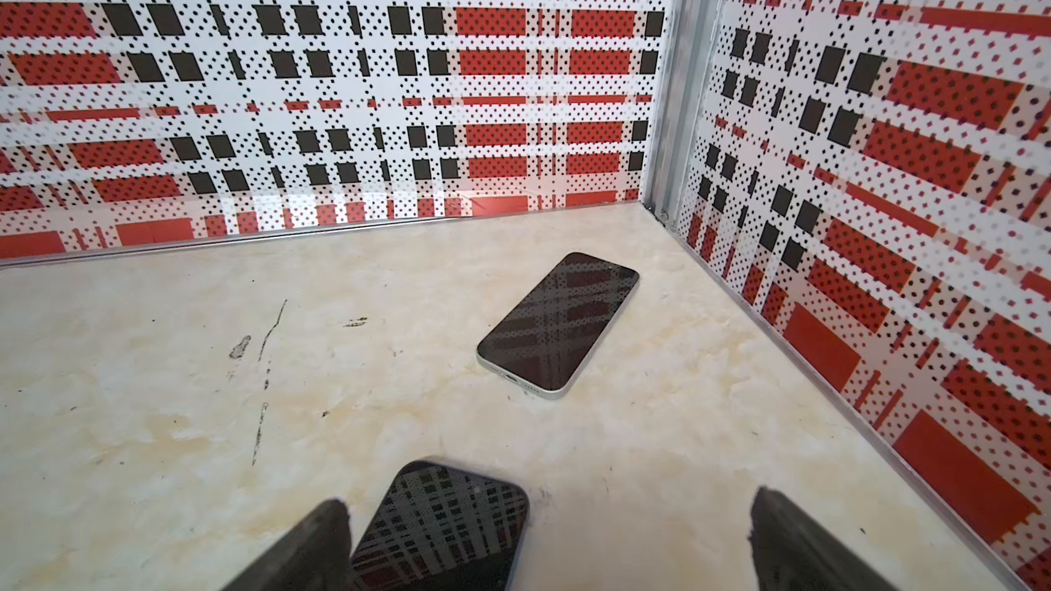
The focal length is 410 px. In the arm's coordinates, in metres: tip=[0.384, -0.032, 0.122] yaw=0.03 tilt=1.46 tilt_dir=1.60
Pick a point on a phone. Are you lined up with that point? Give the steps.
Phone: at (537, 347)
Spot straight below the gripper: below the image
Error right in the image ≈ -0.004 m
Error up in the image ≈ 0.171 m
Image right, in the arm's axes = (cos(yaw), sin(yaw)) = (cos(0.03), sin(0.03)) = (1.000, 0.030)
Image up, in the arm's axes = (-sin(yaw), cos(yaw)) = (-0.030, 1.000)
Move = error right · image right + error up · image up = -0.004 · (1.000, 0.030) + 0.171 · (-0.030, 1.000) = (-0.009, 0.171) m
Target = tip + move = (0.384, -0.032) + (-0.009, 0.171) = (0.375, 0.139) m
Distance to move = √((-0.009)² + 0.171²) = 0.171 m
Lined up (within 0.02 m)? 0.171 ≥ 0.02, so no
